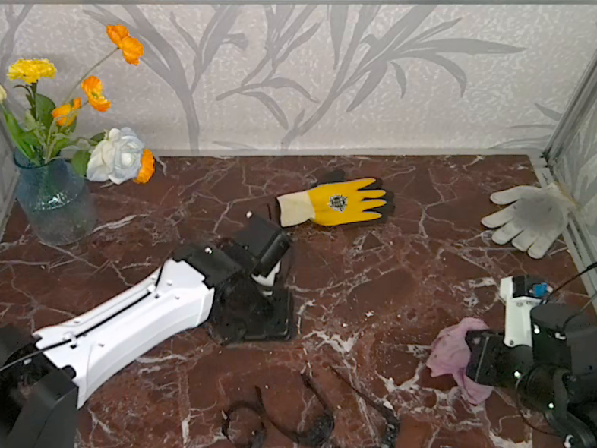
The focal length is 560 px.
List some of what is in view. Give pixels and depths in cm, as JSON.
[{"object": "black watch", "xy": [390, 442], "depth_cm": 80.5}, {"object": "blue glass vase", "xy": [61, 214], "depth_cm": 102.4}, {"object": "artificial flower bouquet", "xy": [114, 155], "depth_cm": 83.2}, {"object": "black watch curled strap", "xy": [242, 426], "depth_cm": 86.2}, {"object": "white knit glove", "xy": [534, 216], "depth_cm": 112.0}]
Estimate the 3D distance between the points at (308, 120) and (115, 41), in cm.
49.3
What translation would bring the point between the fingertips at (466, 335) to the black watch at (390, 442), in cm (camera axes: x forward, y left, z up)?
0.3, 10.8, -15.5
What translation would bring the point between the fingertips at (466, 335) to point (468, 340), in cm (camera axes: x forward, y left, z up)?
-1.4, 0.3, -0.4
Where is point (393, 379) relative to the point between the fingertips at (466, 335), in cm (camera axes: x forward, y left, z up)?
10.8, 8.1, -9.7
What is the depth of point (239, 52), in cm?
108.5
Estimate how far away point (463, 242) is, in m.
1.084
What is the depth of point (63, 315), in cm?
98.6
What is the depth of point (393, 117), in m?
1.213
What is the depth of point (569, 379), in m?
0.576
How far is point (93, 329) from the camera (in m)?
0.496
